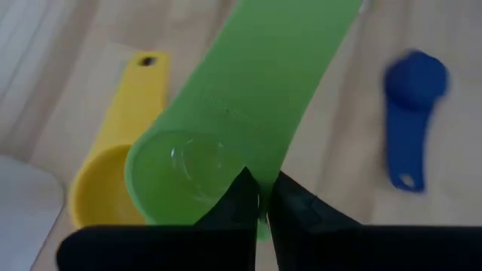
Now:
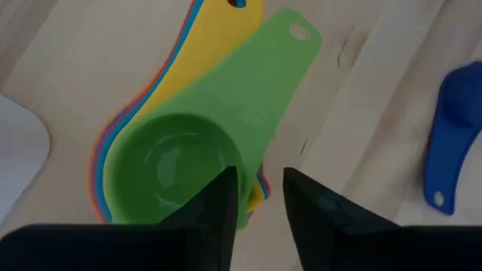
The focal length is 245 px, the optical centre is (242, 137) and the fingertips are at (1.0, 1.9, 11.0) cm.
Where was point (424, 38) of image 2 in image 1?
[356, 44]
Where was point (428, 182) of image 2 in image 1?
[394, 167]
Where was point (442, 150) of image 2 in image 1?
[400, 135]
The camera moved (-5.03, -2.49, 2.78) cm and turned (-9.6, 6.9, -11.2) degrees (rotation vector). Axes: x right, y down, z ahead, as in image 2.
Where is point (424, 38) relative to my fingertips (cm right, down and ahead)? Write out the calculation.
Same point in image 1: (356, 44)
Lens distortion: small
Without the rotation = (356, 44) rotated by (9.6, -6.9, 11.2) degrees = (349, 23)
Disparity in x = 349 - 424 = -75 px
Pixels from centre = 349 - 242 = 107 px
Depth = (focal length · move right - pixels from centre · move ahead) / disparity = (245 · (-5.03) - 107 · 2.78) / (-75) = (-1232.35 - 297.46) / (-75) = -1529.81 / (-75) = 20.4 cm
Right of the camera ≈ 15.4 cm
Down from the camera ≈ -8.4 cm
From the fingertips = (right, down, depth) - fingertips = (15.4, -8.4, 20.4) - (1.0, 1.9, 11.0) = (14.4, -10.3, 9.4) cm
Is that point where the fingertips would close? no
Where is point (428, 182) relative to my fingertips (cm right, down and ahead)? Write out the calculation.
Same point in image 1: (394, 167)
Lens distortion: small
Without the rotation = (394, 167) rotated by (9.6, -6.9, 11.2) degrees = (350, 149)
Disparity in x = 350 - 428 = -78 px
Pixels from centre = 350 - 242 = 108 px
Depth = (focal length · move right - pixels from centre · move ahead) / disparity = (245 · (-5.03) - 108 · 2.78) / (-78) = (-1232.35 - 300.24) / (-78) = -1532.59 / (-78) = 19.6 cm
Right of the camera ≈ 15.1 cm
Down from the camera ≈ 3.6 cm
From the fingertips = (right, down, depth) - fingertips = (15.1, 3.6, 19.6) - (1.0, 1.9, 11.0) = (14.1, 1.7, 8.6) cm
Is that point where the fingertips would close? no
